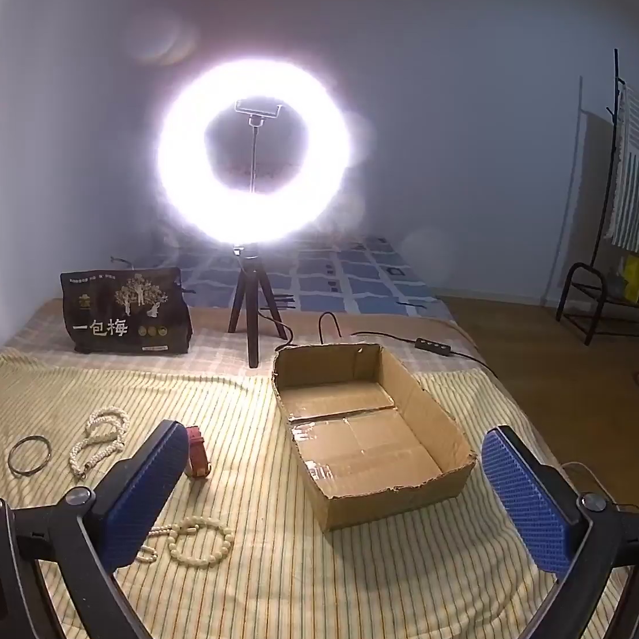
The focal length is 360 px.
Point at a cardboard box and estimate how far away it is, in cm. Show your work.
Pixel: (379, 450)
Edge pixels: (294, 447), (435, 401)
Size in the image = sqrt((435 - 294)^2 + (447 - 401)^2) = 148 px
Actual size ≈ 18.1 cm
Distance from the camera = focal length * actual size / size in the image = 360 * 18.1 / 148 = 44.0 cm
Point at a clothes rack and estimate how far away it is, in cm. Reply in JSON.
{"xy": [600, 294], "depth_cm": 153.8}
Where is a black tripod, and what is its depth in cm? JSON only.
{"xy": [250, 279], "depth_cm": 57.2}
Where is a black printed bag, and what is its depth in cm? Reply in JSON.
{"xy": [113, 310], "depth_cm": 52.8}
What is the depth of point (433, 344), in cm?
67.4
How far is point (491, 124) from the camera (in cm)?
160.1
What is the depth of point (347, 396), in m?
0.505
